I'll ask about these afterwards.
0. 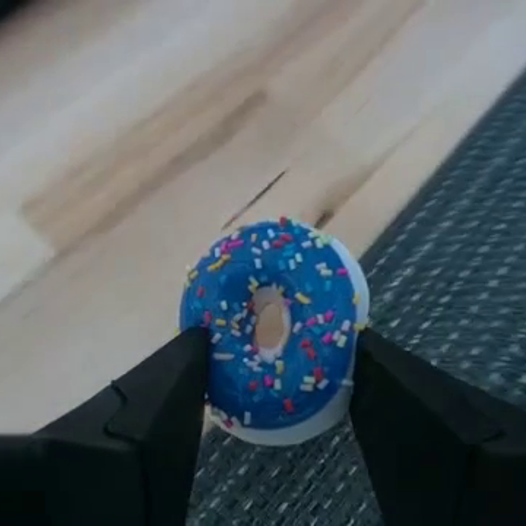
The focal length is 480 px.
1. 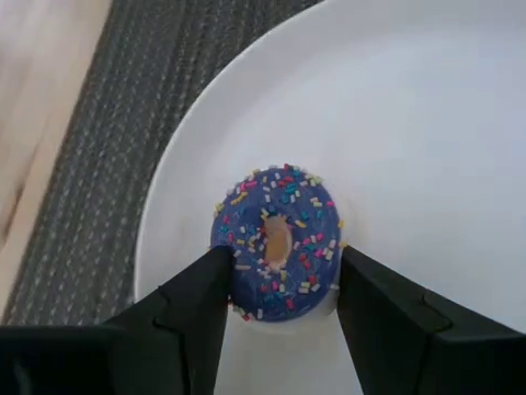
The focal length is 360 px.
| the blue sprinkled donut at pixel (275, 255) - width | 3 centimeters |
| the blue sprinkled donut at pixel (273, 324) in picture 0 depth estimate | 10 centimeters |
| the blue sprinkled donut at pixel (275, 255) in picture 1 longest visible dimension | 4 centimeters |
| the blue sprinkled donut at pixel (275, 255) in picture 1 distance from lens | 10 centimeters |
